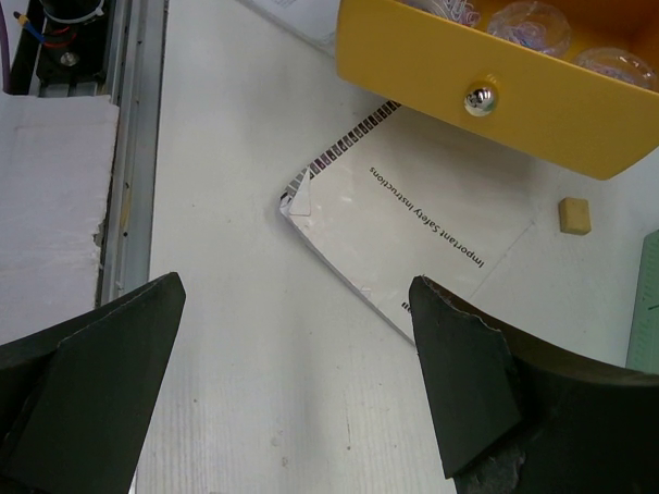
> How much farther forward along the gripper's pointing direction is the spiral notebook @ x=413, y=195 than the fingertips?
Approximately 20.3 cm.
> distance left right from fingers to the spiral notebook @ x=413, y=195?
9.9 cm right.
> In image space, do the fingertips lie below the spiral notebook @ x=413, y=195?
Yes.
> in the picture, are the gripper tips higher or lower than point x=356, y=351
Higher.
